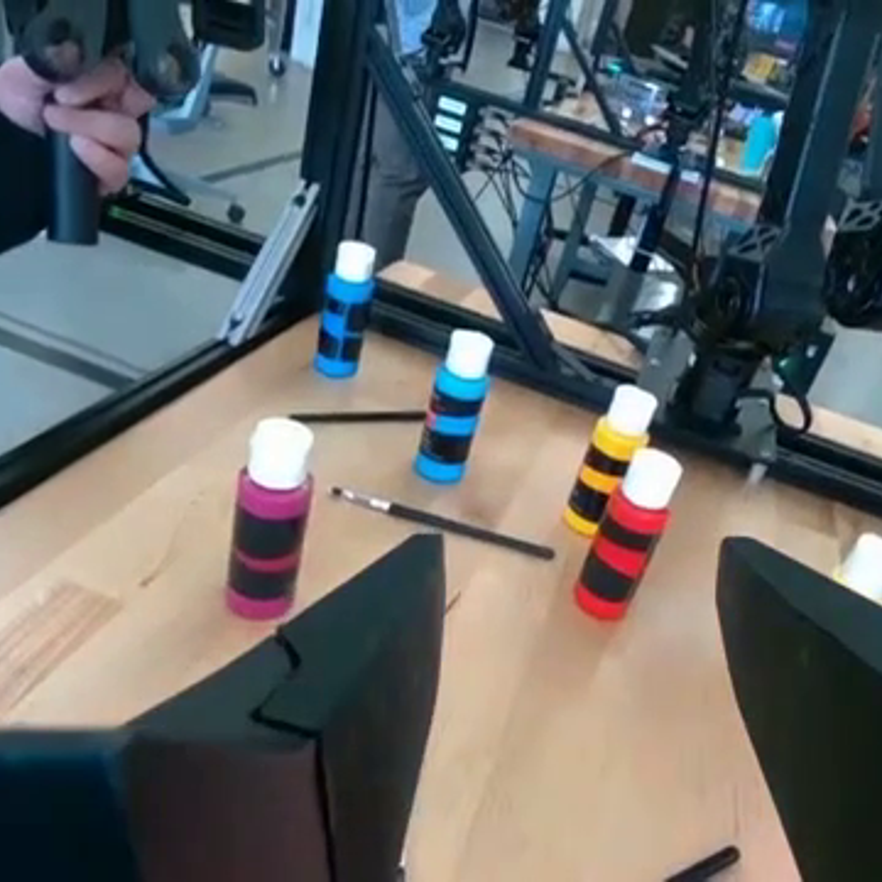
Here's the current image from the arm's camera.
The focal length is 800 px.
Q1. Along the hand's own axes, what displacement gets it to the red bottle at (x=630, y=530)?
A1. right 5.1 cm, then down 14.3 cm, then forward 28.7 cm

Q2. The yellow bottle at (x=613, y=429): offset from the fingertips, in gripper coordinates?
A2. right 4.9 cm, then down 11.3 cm, then forward 36.2 cm

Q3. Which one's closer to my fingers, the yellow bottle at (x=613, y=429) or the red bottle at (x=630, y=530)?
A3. the red bottle

